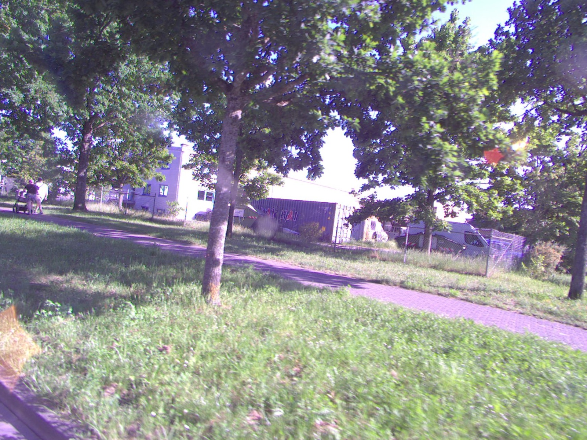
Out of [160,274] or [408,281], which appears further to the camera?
[408,281]

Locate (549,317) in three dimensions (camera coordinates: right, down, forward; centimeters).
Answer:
(497, 183, 678)

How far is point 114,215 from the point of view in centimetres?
2352

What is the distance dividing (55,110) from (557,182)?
20.8 m

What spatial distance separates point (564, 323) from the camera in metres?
6.59

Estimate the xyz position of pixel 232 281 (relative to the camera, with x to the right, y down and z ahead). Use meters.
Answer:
(-1.14, 1.13, 6.90)

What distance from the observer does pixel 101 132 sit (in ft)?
80.0

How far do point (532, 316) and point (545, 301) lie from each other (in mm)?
1549

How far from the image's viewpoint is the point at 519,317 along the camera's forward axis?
21.8ft

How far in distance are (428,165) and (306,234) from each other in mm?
15730

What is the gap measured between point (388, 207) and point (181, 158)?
2650 cm

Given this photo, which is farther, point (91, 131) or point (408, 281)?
point (91, 131)

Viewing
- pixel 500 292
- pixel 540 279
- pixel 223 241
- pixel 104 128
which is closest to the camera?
pixel 223 241

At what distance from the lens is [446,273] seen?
1221cm

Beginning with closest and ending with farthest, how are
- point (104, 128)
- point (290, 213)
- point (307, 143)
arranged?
point (307, 143) < point (104, 128) < point (290, 213)

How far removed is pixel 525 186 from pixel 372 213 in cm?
789

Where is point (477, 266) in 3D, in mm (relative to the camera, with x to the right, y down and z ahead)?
(6725, 1627, 12935)

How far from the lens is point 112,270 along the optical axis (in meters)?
7.15

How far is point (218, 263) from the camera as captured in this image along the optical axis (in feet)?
16.7

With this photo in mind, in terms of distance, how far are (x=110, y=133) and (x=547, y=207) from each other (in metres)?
28.8

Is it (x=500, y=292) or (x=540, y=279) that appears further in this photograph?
(x=540, y=279)

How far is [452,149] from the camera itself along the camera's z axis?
446 centimetres

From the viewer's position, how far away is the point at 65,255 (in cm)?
839
